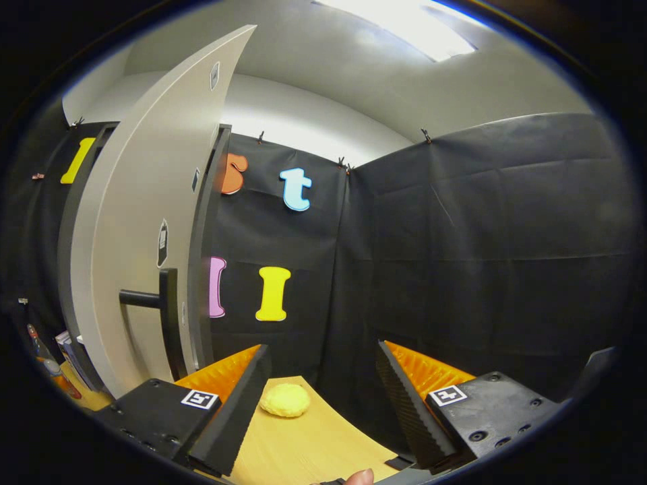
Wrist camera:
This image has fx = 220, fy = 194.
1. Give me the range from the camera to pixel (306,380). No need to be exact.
About 46in
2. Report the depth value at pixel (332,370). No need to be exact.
About 44in
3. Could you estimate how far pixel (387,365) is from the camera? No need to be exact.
About 4in
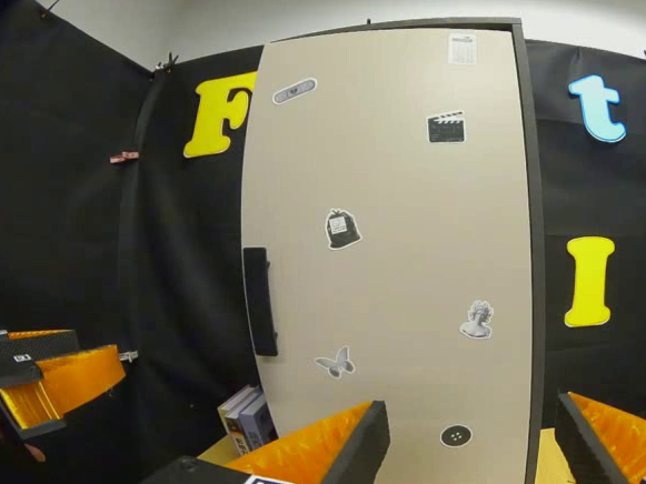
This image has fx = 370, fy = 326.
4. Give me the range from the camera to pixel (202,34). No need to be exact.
About 38in
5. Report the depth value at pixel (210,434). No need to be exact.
About 32in
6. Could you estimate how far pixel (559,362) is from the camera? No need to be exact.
About 35in
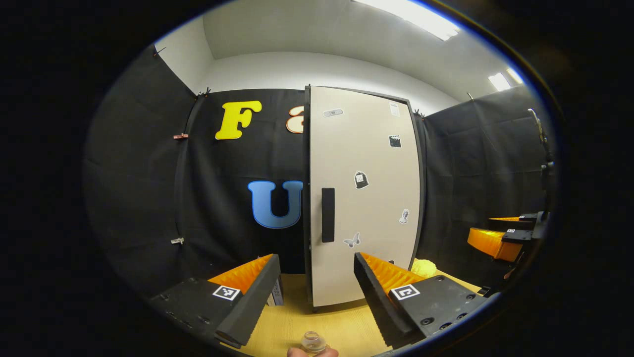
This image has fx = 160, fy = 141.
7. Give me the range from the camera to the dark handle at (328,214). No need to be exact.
About 15in
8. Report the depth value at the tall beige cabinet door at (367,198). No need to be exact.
About 16in
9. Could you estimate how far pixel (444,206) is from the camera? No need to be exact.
About 39in
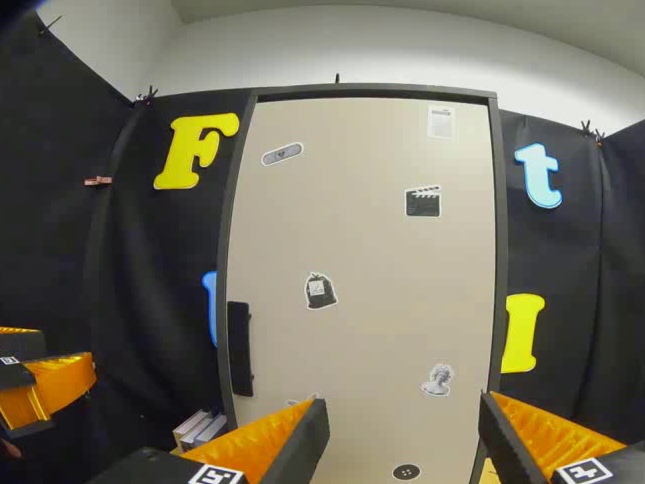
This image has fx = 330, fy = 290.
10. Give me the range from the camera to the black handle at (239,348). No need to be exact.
About 16in
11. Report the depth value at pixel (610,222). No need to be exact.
About 27in
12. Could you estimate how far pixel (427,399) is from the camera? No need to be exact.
About 14in
